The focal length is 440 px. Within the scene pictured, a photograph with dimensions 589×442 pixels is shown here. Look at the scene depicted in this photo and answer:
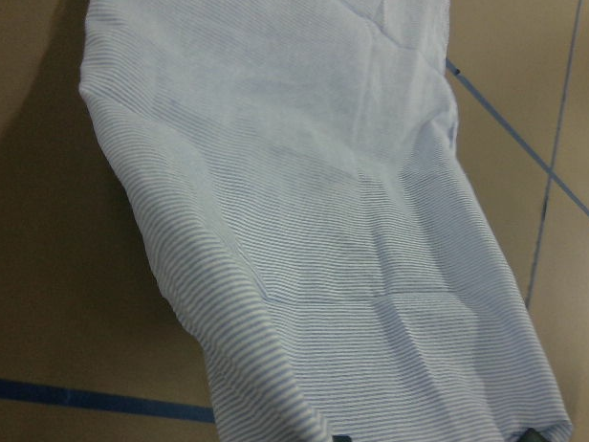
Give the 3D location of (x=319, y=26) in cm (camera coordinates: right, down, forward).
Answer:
(1.8, -13.9, 31.9)

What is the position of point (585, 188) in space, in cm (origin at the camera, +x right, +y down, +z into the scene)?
(45.2, -5.0, 68.5)

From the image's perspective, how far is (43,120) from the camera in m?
0.233

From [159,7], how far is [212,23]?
0.034m

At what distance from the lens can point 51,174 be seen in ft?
0.769

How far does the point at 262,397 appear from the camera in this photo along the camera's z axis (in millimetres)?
166

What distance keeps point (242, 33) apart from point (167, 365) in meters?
0.215

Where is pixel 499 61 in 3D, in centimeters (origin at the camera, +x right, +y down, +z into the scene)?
(24.5, -19.1, 53.1)

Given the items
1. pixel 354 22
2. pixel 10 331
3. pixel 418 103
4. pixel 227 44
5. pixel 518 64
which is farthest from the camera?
pixel 518 64

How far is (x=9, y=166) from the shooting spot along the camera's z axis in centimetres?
22.3

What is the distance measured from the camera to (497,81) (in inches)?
20.73

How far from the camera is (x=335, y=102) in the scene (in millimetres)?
334

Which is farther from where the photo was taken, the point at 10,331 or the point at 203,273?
the point at 10,331

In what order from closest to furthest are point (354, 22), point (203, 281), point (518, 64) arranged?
1. point (203, 281)
2. point (354, 22)
3. point (518, 64)

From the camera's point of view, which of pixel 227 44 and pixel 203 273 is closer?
pixel 203 273

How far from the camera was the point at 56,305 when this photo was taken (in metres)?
0.235

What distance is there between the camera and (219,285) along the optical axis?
17.1 cm

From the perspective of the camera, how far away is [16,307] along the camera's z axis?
0.225 m

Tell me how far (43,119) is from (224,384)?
0.166 meters

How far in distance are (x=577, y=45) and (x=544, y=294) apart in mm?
386

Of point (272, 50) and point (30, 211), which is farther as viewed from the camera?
point (272, 50)

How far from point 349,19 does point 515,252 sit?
1.201ft

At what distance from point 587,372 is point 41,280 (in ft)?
2.492
